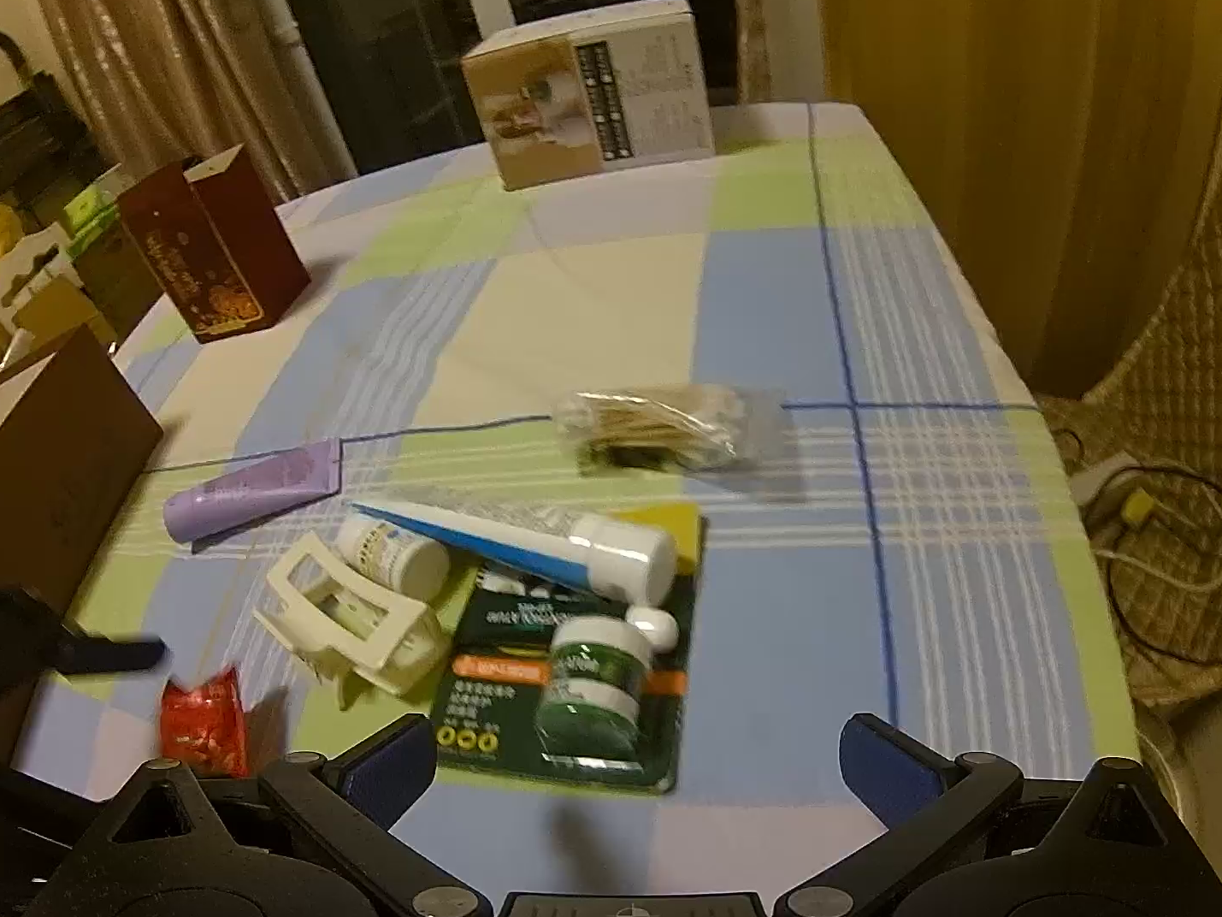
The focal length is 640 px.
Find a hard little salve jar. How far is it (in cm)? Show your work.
Position in the image: (598, 659)
Endpoints: (582, 758), (603, 617)
Apparent size = √((603 − 582)² + (758 − 617)²) = 143 px
Physical size ≈ 4.7 cm
Distance from the camera = focal length × physical size / apparent size = 640 × 4.7 / 143 = 21.0 cm
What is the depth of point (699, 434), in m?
0.248
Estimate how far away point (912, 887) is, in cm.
5.8
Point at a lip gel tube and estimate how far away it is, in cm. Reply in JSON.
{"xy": [626, 562], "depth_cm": 21.8}
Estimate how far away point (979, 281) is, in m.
0.647
